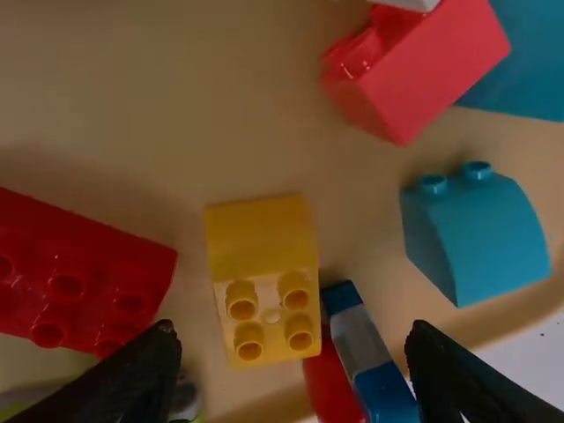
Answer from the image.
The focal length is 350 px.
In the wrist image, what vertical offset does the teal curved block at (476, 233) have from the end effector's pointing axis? 2.2 cm up
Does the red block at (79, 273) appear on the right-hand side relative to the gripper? no
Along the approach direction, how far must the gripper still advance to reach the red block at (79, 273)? 0.5 cm
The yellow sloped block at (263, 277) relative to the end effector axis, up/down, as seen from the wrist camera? 1.3 cm up
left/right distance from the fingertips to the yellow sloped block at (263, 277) 0.8 cm left
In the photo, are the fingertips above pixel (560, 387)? yes
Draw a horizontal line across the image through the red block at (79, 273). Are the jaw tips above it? no
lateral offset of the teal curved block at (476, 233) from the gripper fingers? 5.6 cm right
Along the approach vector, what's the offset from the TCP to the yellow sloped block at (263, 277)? 1.1 cm
